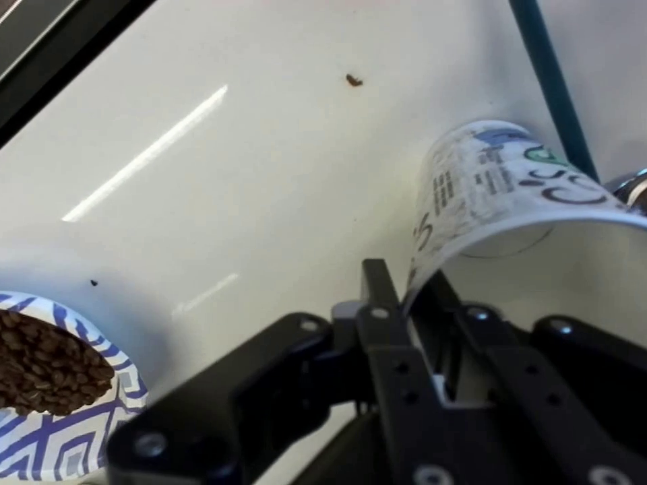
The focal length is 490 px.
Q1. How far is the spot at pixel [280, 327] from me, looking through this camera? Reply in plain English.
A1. Approximately 4.7 inches.

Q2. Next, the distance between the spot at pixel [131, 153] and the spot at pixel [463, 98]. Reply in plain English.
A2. It comes to 6.1 inches.

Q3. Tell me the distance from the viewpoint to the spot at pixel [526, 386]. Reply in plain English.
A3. Around 3.7 inches.

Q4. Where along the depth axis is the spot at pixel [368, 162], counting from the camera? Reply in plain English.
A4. It's 9.5 inches away.

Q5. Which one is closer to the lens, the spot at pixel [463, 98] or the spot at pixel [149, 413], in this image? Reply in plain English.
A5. The spot at pixel [149, 413] is closer to the camera.

